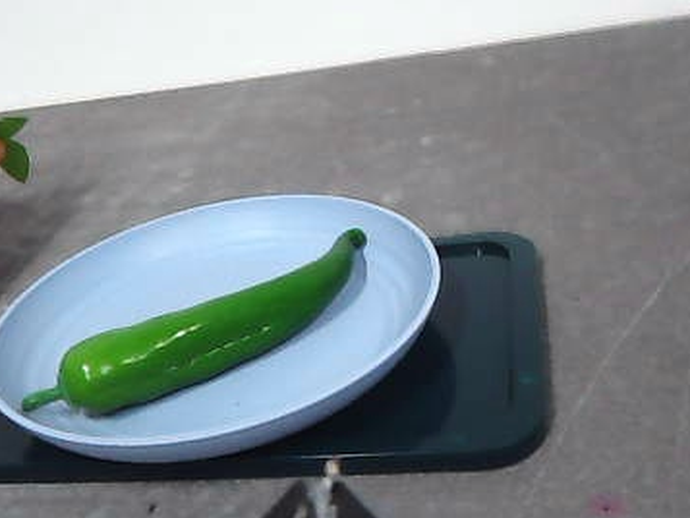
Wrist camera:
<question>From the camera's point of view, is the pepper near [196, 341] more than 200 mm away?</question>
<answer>Yes</answer>
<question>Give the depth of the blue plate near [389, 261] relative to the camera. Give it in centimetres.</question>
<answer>40.2 cm</answer>
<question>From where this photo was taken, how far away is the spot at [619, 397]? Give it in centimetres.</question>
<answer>32.1 cm</answer>
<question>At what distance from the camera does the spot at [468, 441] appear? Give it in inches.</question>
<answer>11.9 in</answer>
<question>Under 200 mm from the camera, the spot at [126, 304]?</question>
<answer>No</answer>
